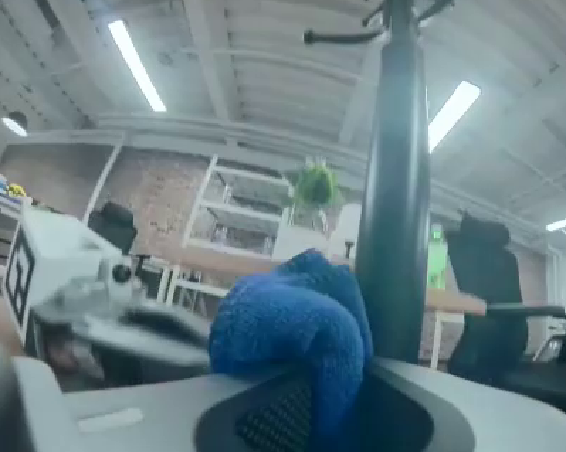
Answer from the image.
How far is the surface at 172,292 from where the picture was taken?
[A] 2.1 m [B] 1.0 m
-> [A] 2.1 m
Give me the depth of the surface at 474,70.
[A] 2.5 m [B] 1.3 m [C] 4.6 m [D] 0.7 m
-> [B] 1.3 m
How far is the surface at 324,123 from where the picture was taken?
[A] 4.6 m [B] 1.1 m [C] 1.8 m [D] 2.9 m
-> [D] 2.9 m
